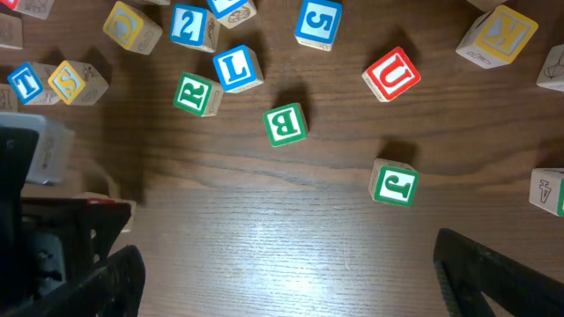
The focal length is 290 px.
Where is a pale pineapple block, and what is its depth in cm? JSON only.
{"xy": [77, 82], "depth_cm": 25.7}
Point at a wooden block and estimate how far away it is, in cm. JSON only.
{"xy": [129, 27], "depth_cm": 24.0}
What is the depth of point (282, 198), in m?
0.277
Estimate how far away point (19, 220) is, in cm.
17.3
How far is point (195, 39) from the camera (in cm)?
23.2
